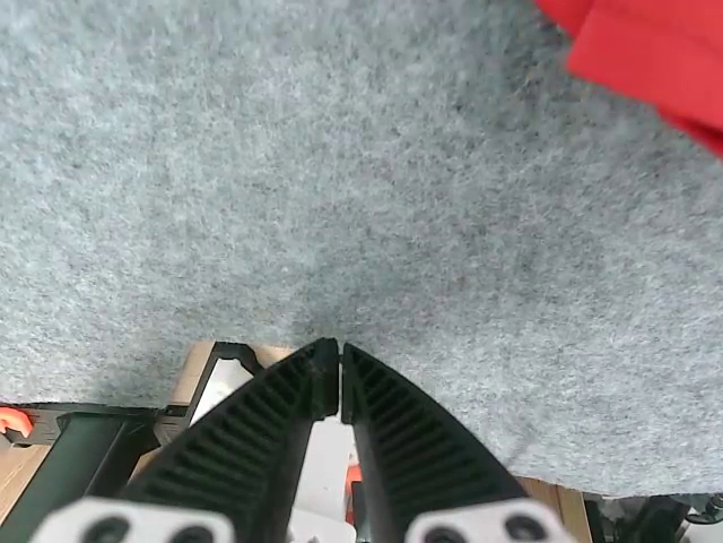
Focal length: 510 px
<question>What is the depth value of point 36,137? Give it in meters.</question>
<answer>Its depth is about 0.173 m.</answer>
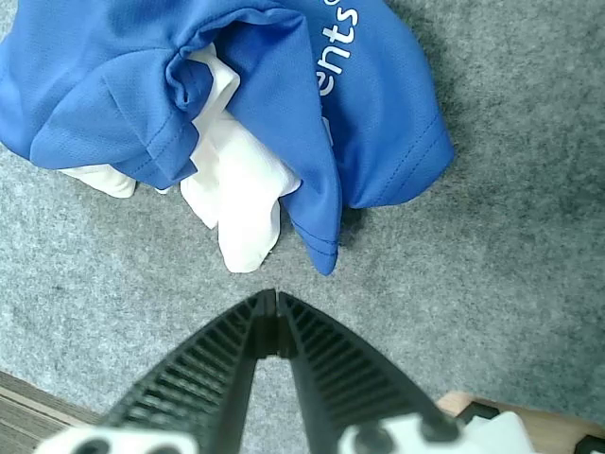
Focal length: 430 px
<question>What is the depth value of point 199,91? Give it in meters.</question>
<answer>Its depth is about 0.183 m.</answer>
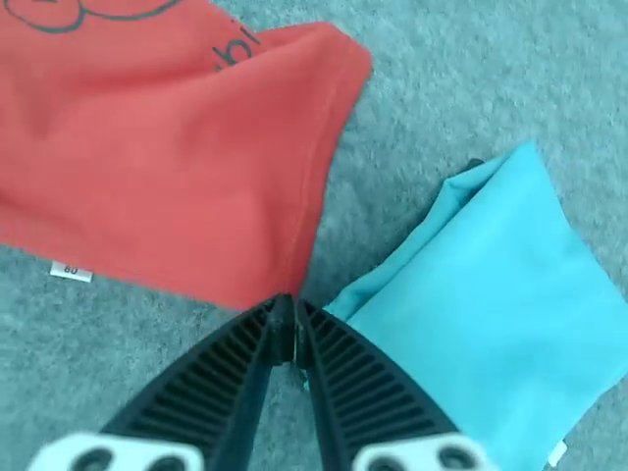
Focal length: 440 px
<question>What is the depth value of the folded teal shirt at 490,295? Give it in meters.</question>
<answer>Its depth is about 0.223 m.</answer>
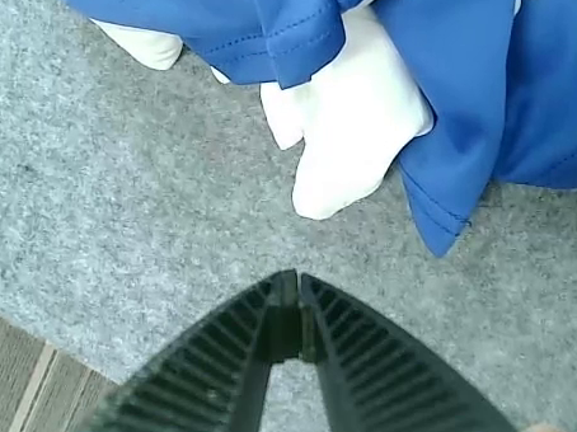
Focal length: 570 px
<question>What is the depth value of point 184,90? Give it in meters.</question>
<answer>Its depth is about 0.272 m.</answer>
